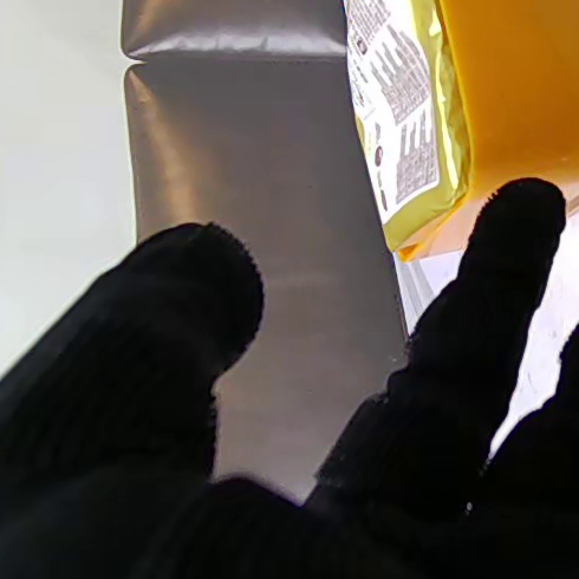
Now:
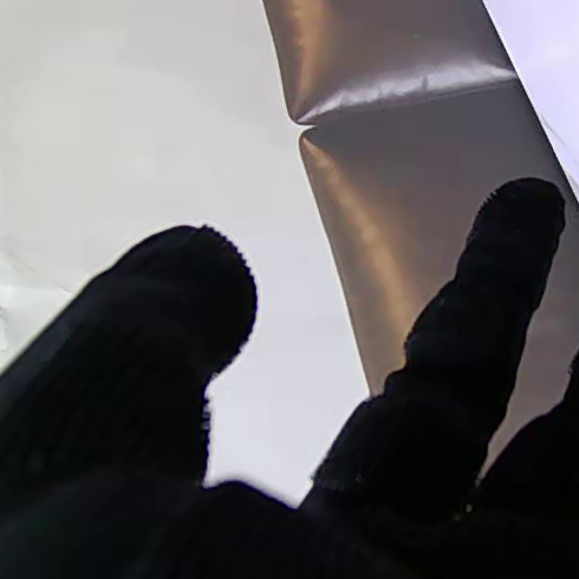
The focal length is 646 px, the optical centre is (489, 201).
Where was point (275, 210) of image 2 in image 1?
[88, 133]
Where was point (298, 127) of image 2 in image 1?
[127, 60]
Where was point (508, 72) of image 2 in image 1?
[344, 49]
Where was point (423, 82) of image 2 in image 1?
[263, 42]
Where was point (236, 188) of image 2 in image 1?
[54, 105]
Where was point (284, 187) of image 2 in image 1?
[101, 113]
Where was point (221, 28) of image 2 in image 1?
out of view
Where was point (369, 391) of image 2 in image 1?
hidden
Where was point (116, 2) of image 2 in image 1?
out of view
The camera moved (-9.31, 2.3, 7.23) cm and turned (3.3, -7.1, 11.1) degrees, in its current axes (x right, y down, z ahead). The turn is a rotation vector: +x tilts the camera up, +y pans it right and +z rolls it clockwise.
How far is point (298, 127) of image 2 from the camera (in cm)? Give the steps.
Same point in image 1: (127, 60)
Lens distortion: small
With the camera's turn undone = (127, 60) rotated by (-3.3, 7.1, -11.1) degrees = (213, 165)
Disparity in x = 213 - 298 = -85 px
Pixels from centre = 213 - 489 = -276 px
Depth = (focal length · move right - pixels from centre · move ahead) / disparity = (646 · (-9.31) - (-276) · 7.23) / (-85) = (-6014.26 - (-1995.48)) / (-85) = -4018.78 / (-85) = 47.3 cm
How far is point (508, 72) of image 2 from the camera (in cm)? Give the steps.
Same point in image 1: (344, 49)
Lens distortion: small
With the camera's turn undone = (344, 49) rotated by (-3.3, 7.1, -11.1) degrees = (405, 113)
Disparity in x = 405 - 508 = -103 px
Pixels from centre = 405 - 489 = -84 px
Depth = (focal length · move right - pixels from centre · move ahead) / disparity = (646 · (-9.31) - (-84) · 7.23) / (-103) = (-6014.26 - (-607.32)) / (-103) = -5406.94 / (-103) = 52.5 cm
